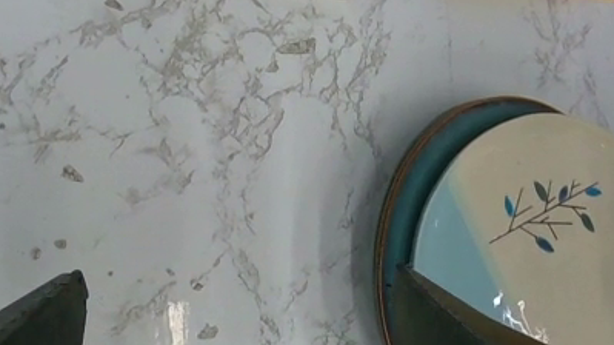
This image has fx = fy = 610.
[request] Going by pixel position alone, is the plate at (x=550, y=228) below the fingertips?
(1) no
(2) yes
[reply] 1
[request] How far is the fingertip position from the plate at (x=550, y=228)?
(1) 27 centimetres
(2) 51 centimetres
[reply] 1
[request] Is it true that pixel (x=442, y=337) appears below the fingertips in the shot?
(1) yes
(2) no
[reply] 1
